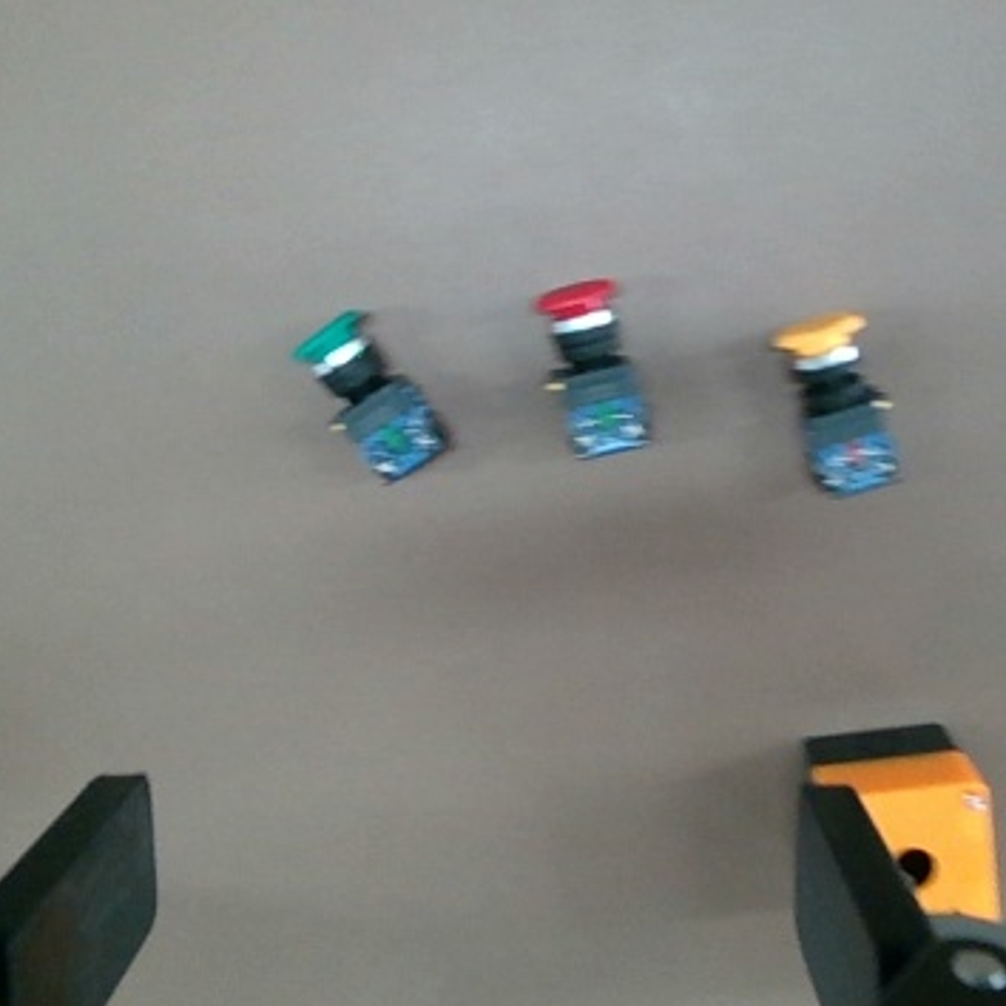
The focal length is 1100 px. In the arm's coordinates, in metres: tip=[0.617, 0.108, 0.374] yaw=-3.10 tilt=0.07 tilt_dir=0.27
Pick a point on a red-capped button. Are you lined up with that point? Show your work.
Red-capped button: at (581, 299)
Spot straight below the gripper: (578, 441)
Offset right in the picture ~ 0.002 m
Offset up in the picture ~ 0.065 m
Picture right, in the arm's axes = (cos(yaw), sin(yaw)) = (cos(-3.10), sin(-3.10)) = (-0.999, -0.042)
Picture up, in the arm's axes = (-sin(yaw), cos(yaw)) = (0.042, -0.999)
Move = offset right * picture right + offset up * picture up = 0.002 * (-0.999, -0.042) + 0.065 * (0.042, -0.999) = (0.001, -0.065) m
Goal = tip + move = (0.617, 0.108) + (0.001, -0.065) = (0.618, 0.043) m
Length of the move = sqrt(0.001**2 + (-0.065)**2) = 0.065 m
Lined up (within 0.02 m)? 0.065 >= 0.02, so no
